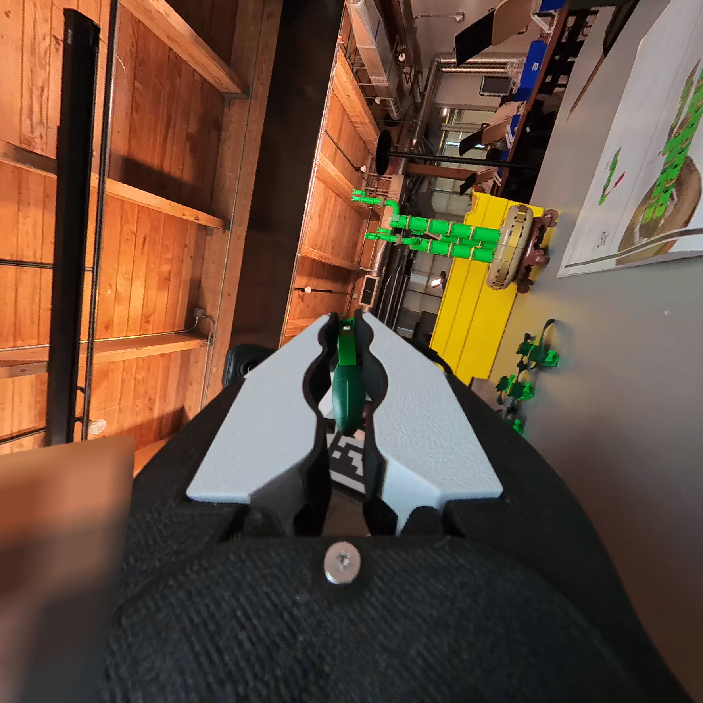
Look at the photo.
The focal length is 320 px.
<question>Let me know the depth of pixel x=335, y=510. Answer in centimetres.</question>
<answer>162.0 cm</answer>
<question>Is pixel x=267, y=154 in excess of 100 cm from the lens? Return a boolean.</question>
<answer>true</answer>
<question>Compute the norm of the vector from pixel x=664, y=354 to pixel x=367, y=682. Answer in centimetres.</question>
<answer>14.4 cm</answer>
<question>Pixel x=534, y=127 from pixel x=267, y=154, distance, in centimetres?</question>
<answer>244.0 cm</answer>
